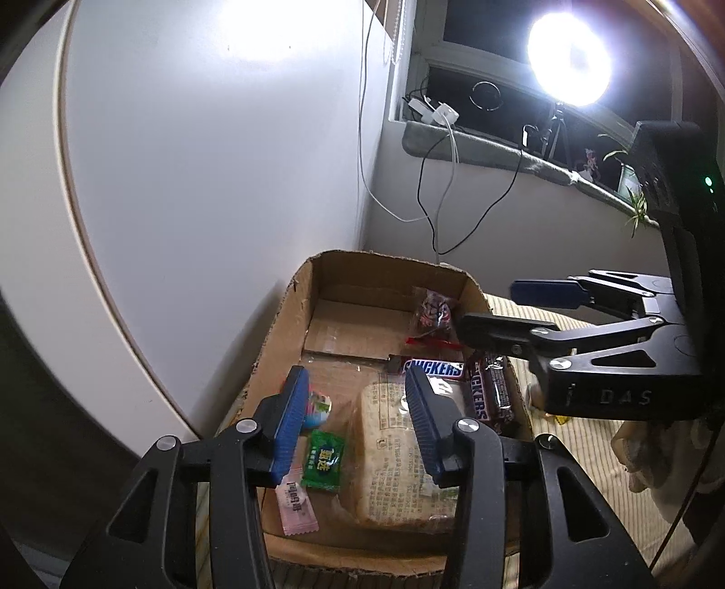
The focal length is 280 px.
Find how much deeper the spot at pixel (319, 525) is than the spot at pixel (295, 409) in this image.
37 millimetres.

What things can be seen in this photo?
There is an open cardboard box of packaged snacks, robot grippers, a bright ring light on a stand, a window, white cables and a potted plant.

I want to know how far the small tripod seen at (554, 129) is from the camera.
500 millimetres.

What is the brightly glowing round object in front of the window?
It is a ring light on a stand.

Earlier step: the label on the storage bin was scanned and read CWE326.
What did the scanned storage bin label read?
The storage bin label read CWE326.

What's the depth of the plain white wall seen at (204, 181) in this frame?
122 millimetres.

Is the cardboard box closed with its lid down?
No, the box is open at the top.

camera to the spot at pixel (550, 245) distance pls
570 millimetres.

